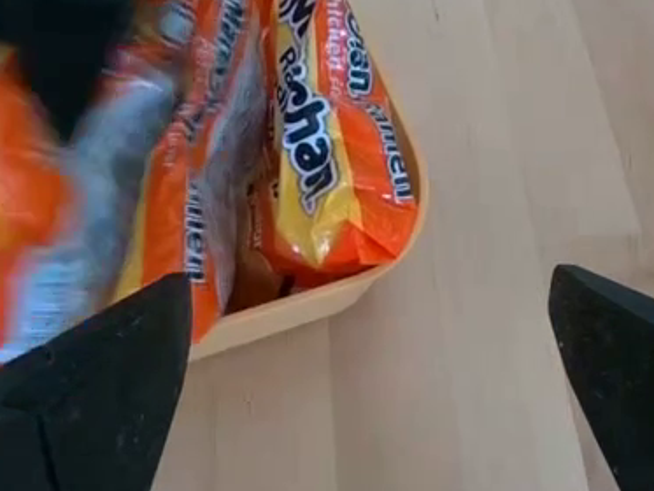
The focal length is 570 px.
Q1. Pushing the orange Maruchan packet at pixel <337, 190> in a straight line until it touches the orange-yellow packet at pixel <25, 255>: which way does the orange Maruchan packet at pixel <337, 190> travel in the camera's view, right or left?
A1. Left.

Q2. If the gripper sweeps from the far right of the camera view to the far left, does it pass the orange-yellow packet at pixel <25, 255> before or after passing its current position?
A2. After.

